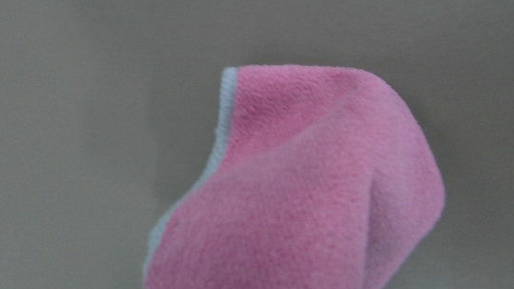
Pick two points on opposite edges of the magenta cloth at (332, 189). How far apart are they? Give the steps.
Real size ≈ 9.2 cm
Endpoints: (192, 189), (443, 189)
Apparent size = 443 - 192 = 251 px
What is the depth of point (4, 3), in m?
0.195
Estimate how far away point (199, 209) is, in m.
0.146
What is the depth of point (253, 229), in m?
0.133
